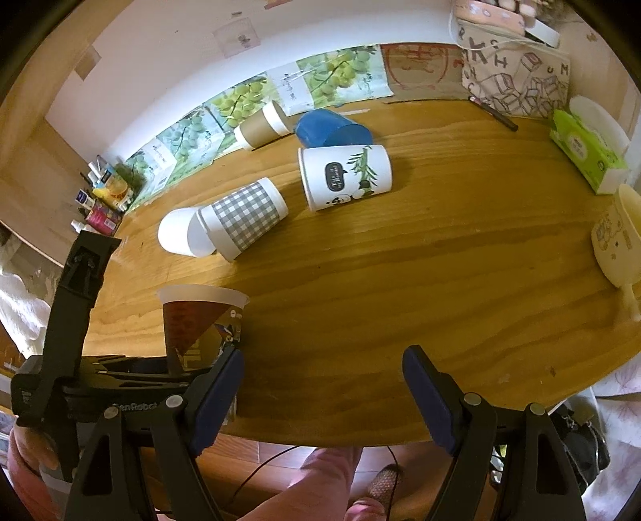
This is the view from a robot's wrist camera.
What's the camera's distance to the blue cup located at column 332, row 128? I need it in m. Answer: 0.239m, roughly.
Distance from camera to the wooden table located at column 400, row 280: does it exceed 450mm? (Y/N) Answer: N
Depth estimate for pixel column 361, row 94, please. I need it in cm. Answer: Maybe 36.5cm.
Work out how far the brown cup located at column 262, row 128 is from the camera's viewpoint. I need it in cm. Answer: The depth is 32.4cm.
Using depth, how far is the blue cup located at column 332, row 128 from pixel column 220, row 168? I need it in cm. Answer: Roughly 24.7cm in a straight line.
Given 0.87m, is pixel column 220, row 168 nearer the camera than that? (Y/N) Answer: Y
